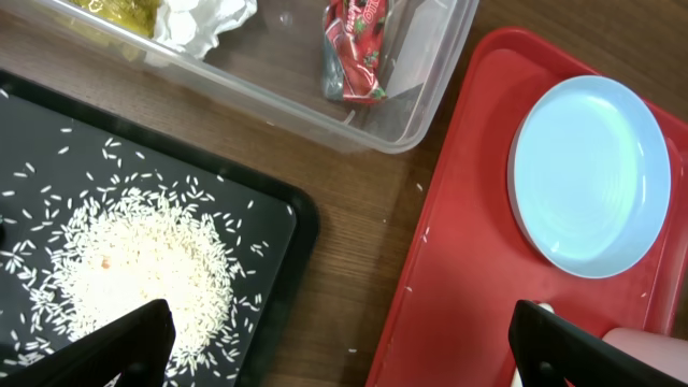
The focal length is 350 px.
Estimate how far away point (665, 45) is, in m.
0.373
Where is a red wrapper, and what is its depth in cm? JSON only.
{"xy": [355, 16], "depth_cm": 24.8}
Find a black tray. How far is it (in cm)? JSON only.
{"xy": [48, 112], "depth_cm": 22.1}
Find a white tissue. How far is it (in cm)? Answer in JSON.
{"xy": [191, 20], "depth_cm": 21.2}
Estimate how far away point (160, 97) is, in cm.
24.1
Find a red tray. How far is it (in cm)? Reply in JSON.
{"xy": [474, 269], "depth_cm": 30.3}
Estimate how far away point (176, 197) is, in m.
0.240
